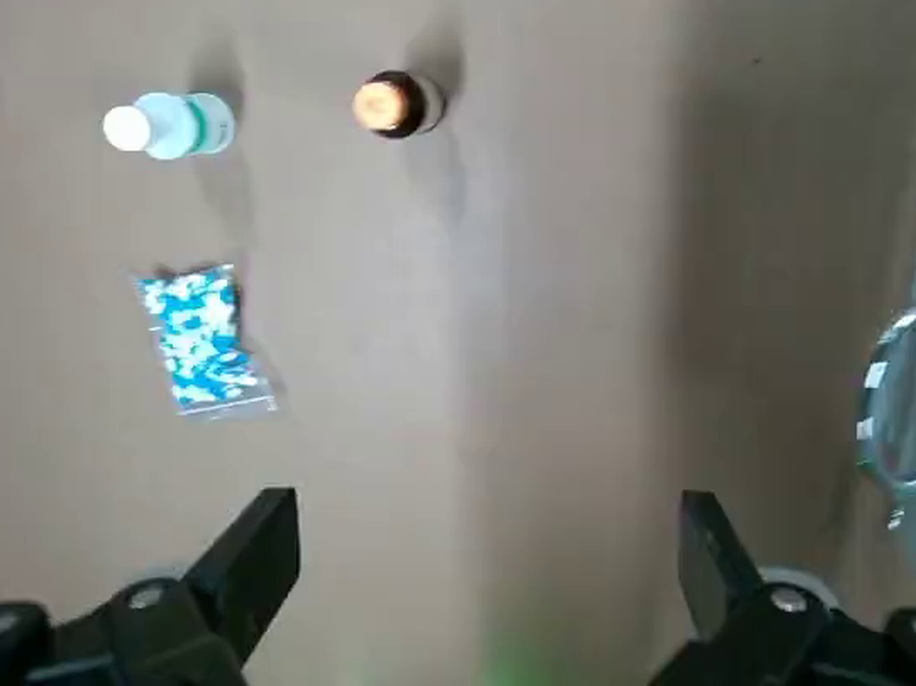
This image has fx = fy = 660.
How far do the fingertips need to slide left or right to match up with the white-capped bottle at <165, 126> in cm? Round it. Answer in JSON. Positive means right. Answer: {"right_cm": -24}
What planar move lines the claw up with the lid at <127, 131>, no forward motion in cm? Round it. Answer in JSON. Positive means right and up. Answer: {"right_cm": -26, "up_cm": 12}
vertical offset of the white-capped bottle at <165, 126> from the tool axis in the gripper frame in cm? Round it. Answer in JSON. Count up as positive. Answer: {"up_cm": 12}
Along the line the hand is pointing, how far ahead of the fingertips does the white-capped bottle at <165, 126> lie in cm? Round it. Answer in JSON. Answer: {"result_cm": 30}
